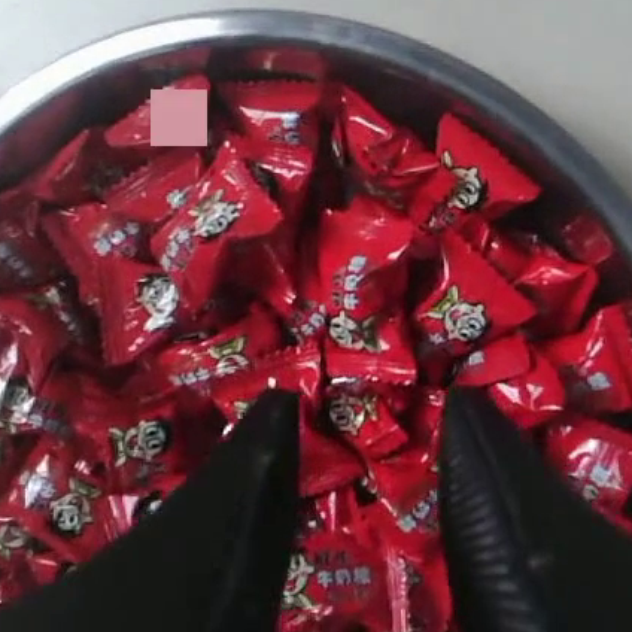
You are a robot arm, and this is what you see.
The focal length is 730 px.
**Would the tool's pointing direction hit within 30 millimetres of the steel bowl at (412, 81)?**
Nope

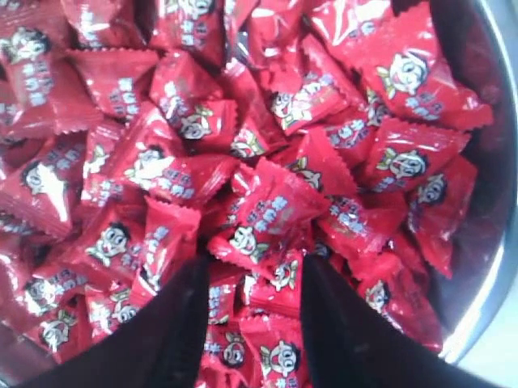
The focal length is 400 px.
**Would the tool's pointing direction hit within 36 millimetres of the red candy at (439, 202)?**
Nope

